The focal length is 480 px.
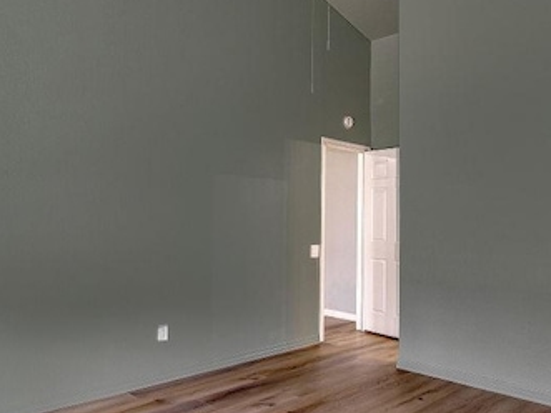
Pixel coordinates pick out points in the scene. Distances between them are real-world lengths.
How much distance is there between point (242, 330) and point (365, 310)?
1.93 m

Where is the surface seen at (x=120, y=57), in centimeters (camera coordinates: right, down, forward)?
(-118, -113, 366)

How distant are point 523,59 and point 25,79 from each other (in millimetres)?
3599

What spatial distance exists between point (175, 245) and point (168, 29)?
5.81 feet

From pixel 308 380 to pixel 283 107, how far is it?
101 inches

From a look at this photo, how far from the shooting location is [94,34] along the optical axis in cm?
353

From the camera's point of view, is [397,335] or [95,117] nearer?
[95,117]

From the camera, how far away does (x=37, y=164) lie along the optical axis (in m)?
3.24

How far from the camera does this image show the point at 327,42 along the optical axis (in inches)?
206

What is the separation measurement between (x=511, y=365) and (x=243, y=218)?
2456 mm

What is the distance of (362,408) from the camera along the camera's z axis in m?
3.40

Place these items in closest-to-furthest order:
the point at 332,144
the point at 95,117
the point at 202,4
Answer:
the point at 95,117 → the point at 202,4 → the point at 332,144

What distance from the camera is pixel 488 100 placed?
12.8 ft

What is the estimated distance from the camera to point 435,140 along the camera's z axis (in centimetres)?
422

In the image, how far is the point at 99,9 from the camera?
3.55 metres

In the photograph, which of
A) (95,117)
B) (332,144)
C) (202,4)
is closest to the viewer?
(95,117)

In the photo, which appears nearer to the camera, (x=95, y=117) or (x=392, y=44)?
(x=95, y=117)

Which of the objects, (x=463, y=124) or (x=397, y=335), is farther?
(x=397, y=335)

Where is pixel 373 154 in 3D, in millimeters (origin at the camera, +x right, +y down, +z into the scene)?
(1132, -609, 5676)

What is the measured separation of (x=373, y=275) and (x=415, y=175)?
173cm

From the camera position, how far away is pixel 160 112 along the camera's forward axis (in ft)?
12.7

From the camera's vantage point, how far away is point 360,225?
570 cm

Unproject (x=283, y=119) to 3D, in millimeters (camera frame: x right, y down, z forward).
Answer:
(76, -866, 4818)
